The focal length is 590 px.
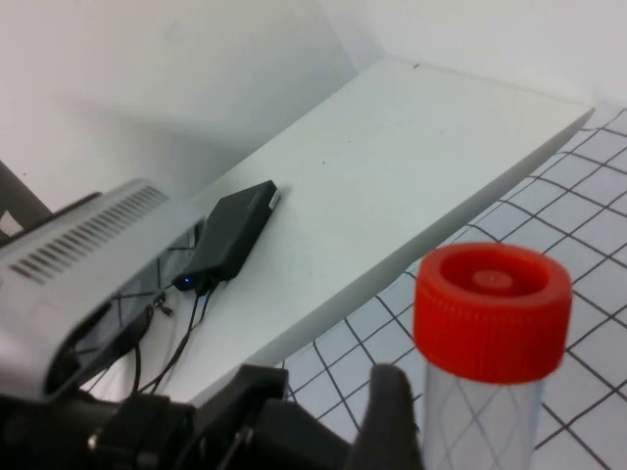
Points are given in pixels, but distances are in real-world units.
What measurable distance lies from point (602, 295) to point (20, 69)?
1.08 meters

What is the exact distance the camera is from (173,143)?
126.9 centimetres

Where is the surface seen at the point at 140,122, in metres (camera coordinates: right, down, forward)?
(-0.341, -0.247, 1.229)

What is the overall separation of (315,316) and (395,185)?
213 mm

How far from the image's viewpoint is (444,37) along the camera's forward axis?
846 millimetres

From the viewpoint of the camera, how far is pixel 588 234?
1.614 feet

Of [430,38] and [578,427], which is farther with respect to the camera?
[430,38]

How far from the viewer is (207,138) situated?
4.225ft

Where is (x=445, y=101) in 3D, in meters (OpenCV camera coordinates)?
(0.198, -0.201, 0.845)

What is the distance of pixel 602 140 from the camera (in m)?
0.57

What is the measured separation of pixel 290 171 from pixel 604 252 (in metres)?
0.60

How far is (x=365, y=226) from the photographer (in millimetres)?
719

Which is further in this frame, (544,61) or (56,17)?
(56,17)

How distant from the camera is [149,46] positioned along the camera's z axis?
1170mm

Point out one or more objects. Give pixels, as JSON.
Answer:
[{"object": "tube", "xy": [490, 324]}]

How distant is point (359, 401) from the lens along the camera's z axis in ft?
1.61

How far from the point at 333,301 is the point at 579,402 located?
30.5 cm

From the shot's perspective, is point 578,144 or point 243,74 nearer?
point 578,144
